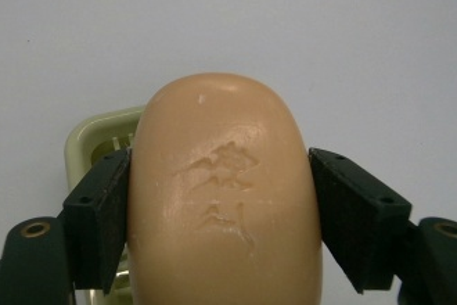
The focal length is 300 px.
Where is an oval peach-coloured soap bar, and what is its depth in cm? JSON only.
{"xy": [223, 233], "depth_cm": 7.3}
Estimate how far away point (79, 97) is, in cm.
20.0
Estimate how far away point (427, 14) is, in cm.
27.0
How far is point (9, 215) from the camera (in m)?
0.159
